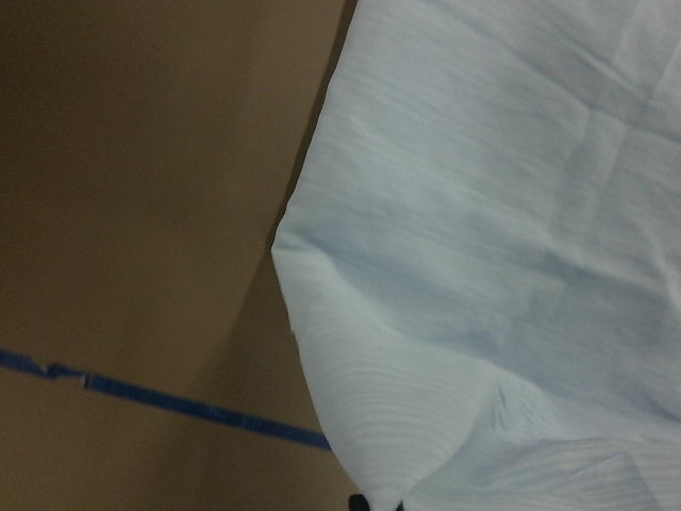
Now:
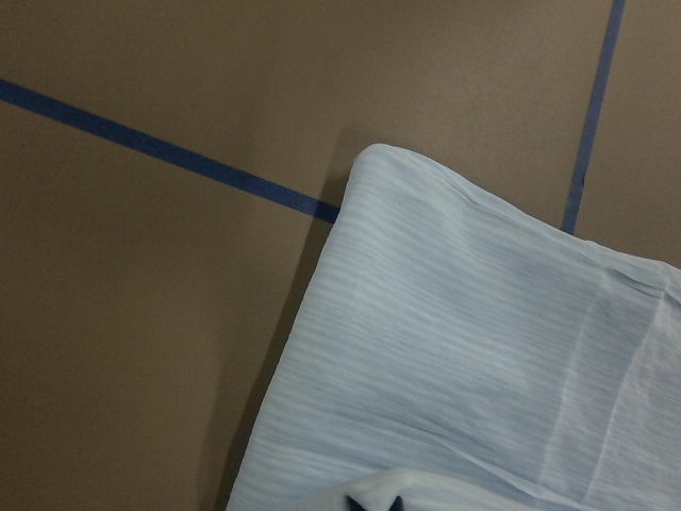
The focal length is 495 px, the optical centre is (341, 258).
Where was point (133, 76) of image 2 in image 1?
out of view
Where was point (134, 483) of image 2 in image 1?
[266, 36]
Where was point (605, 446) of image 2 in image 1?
[672, 65]
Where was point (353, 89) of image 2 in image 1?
out of view
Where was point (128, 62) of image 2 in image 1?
out of view
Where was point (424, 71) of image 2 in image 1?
out of view
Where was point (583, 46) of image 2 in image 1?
out of view
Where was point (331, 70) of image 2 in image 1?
out of view
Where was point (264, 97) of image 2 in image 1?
out of view
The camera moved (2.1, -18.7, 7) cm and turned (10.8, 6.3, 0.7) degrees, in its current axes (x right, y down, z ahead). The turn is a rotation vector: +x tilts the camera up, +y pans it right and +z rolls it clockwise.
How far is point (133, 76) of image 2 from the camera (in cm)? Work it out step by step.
Match in image 1: out of view, so can't triangulate
Depth by eye ≈ 25.5 cm
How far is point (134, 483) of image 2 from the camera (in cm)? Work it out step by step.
Match in image 1: (266, 36)
Lens distortion: small
Without the rotation = (266, 36) rotated by (-10.8, -6.3, -0.7) degrees = (214, 138)
Shift in y = 138 - 483 = -345 px
Pixels from centre = 138 - 258 = -120 px
Depth = (focal length · move down - pixels from centre · move ahead) / shift = (495 · (-18.7) - (-120) · 7) / (-345) = (-9256.5 - (-840)) / (-345) = -8416.5 / (-345) = 24.4 cm
